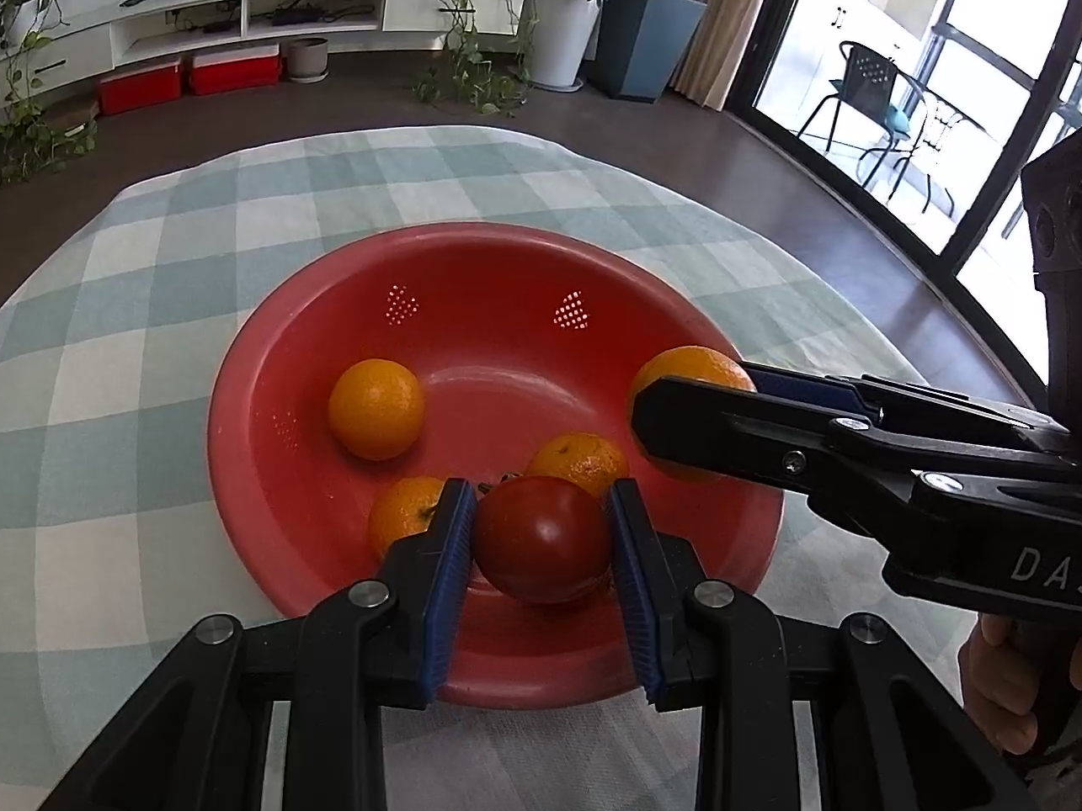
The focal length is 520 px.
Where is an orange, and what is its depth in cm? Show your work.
Position in the image: (375, 410)
Edge pixels: (360, 458), (392, 362)
Size in pixels = √((392 − 360)² + (458 − 362)²) = 101 px
Physical size ≈ 3.9 cm
Depth = focal length × physical size ÷ size in pixels = 520 × 3.9 ÷ 101 = 20.1 cm
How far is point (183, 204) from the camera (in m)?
0.288
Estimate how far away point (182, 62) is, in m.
1.306
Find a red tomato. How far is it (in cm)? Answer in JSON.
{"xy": [539, 532], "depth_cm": 10.3}
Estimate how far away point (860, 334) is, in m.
0.358
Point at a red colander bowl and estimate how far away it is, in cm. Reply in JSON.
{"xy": [525, 335], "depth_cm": 24.8}
